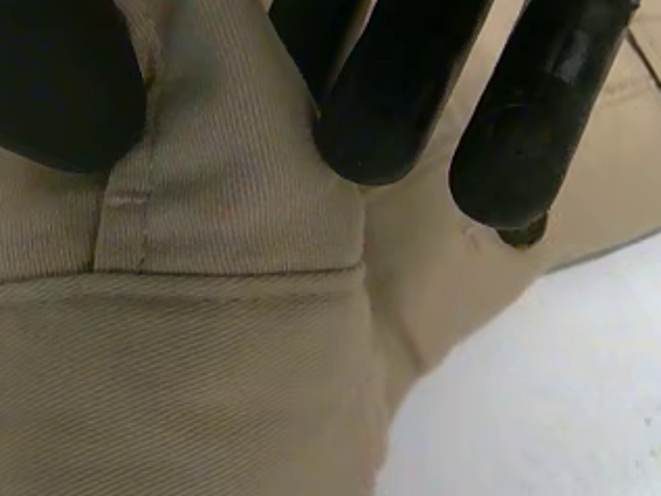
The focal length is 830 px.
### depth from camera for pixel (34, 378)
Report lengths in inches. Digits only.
4.4

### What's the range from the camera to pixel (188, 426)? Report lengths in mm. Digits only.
117

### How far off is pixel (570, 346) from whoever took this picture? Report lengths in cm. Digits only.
20.9

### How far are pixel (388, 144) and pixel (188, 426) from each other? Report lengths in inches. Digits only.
1.9

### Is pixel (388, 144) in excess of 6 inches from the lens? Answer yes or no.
No.

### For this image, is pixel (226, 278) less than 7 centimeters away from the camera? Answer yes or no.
No.

